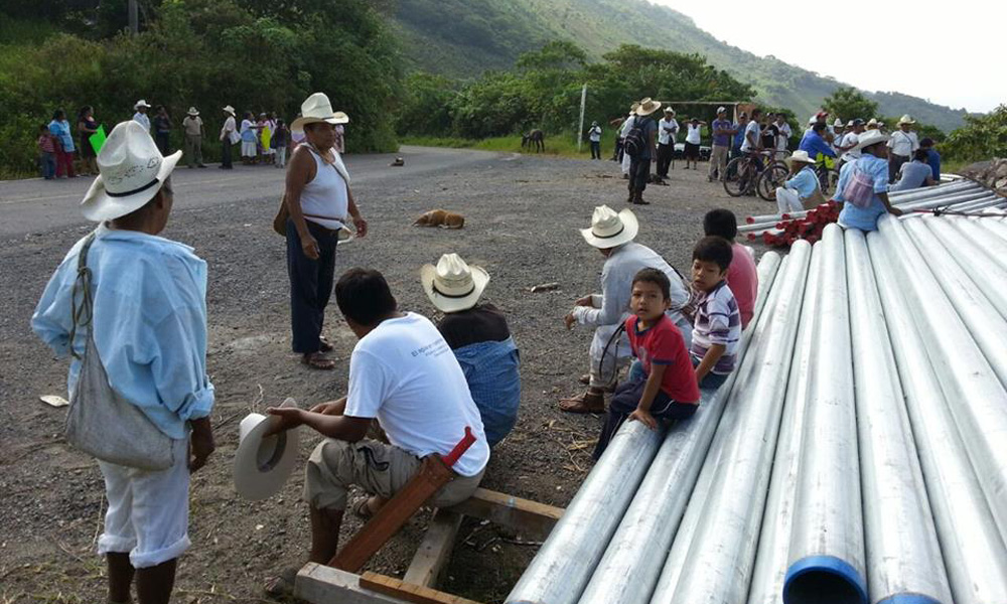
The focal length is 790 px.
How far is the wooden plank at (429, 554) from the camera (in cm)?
281.1
